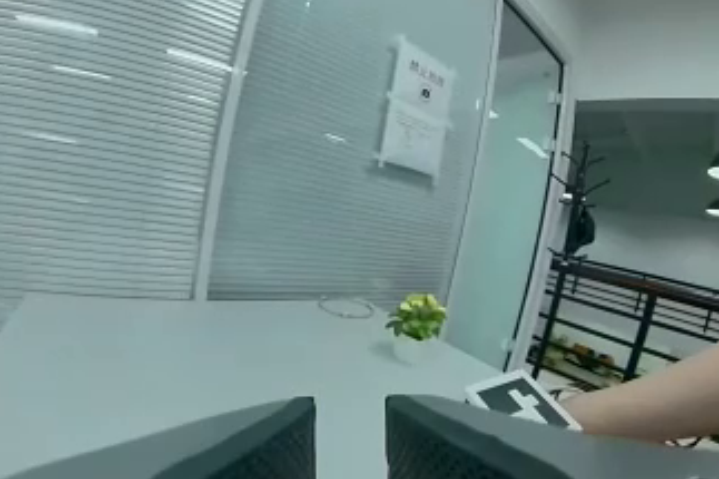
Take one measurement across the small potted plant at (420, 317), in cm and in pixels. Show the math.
Actual span ≈ 13.8 cm
Opposite edges: (395, 350), (435, 300)
Span in pixels = √((435 − 395)² + (350 − 300)²) = 64 px
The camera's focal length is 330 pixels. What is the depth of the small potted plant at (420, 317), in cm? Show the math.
Depth = focal length × actual span ÷ span in pixels = 330 × 13.8 ÷ 64 = 71.2 cm
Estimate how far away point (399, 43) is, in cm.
107.0
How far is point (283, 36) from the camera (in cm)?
85.7
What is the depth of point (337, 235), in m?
1.078
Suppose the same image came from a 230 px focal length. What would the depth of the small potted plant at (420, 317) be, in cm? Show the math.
Depth = focal length × actual span ÷ span in pixels = 230 × 13.8 ÷ 64 = 49.6 cm
